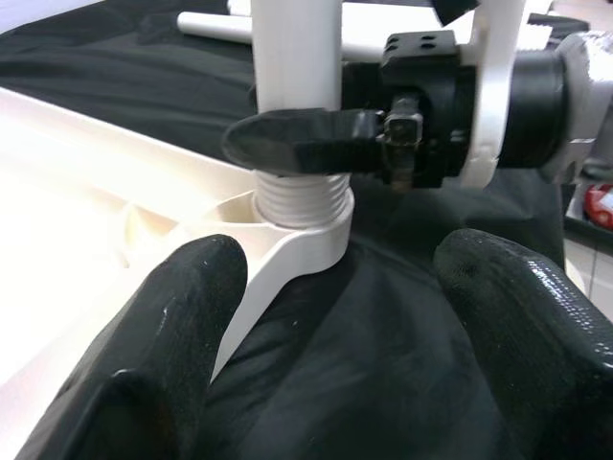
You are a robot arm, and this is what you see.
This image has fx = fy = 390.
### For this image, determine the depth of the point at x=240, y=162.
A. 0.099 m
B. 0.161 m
B

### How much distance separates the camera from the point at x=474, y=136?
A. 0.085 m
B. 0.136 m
B

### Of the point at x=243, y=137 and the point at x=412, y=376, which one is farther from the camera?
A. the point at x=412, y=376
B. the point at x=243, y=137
A

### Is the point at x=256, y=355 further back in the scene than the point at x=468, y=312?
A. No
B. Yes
B

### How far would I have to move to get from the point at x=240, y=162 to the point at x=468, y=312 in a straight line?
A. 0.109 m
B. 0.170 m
A

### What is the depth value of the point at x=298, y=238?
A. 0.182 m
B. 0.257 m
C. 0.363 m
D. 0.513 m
A

